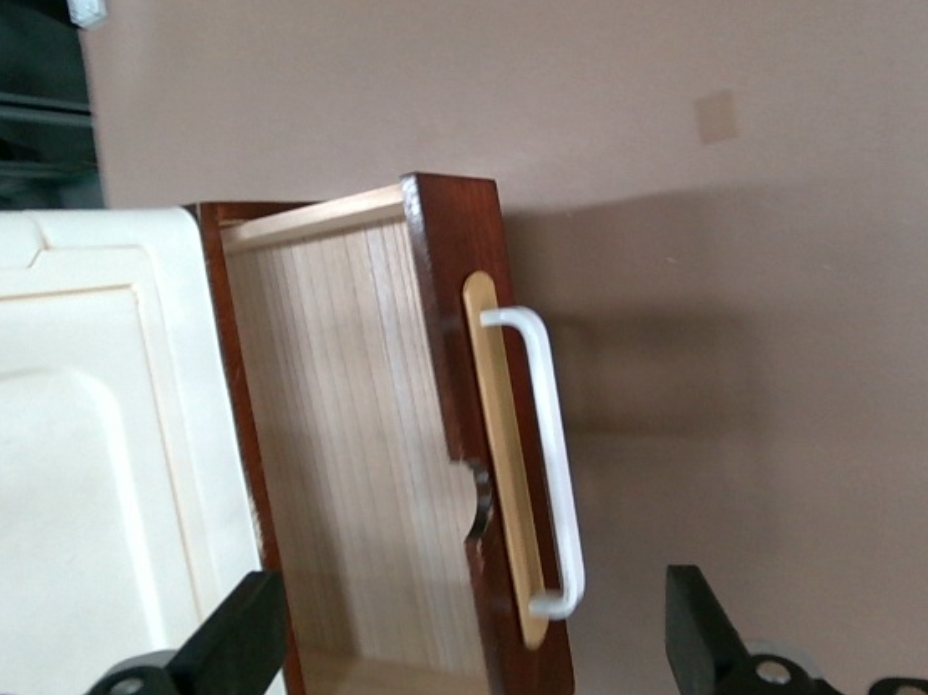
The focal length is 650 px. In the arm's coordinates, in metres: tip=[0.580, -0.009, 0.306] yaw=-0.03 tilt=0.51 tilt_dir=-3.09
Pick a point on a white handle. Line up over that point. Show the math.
White handle: pixel (552, 605)
Where the gripper would land: (722, 334)
Gap right in the image ≈ -0.054 m
Gap up in the image ≈ -0.129 m
Image right, in the arm's axes = (cos(yaw), sin(yaw)) = (cos(-0.03), sin(-0.03)) = (1.000, -0.030)
Image up, in the arm's axes = (-sin(yaw), cos(yaw)) = (0.030, 1.000)
Move = gap right × image right + gap up × image up = -0.054 × (1.000, -0.030) + (-0.129) × (0.030, 1.000) = (-0.058, -0.127) m
New position = tip + move = (0.580, -0.009) + (-0.058, -0.127) = (0.522, -0.136) m
Distance to move = √((-0.058)² + (-0.127)²) = 0.140 m
Lined up already (within 0.02 m)? 0.140 ≥ 0.02, so no
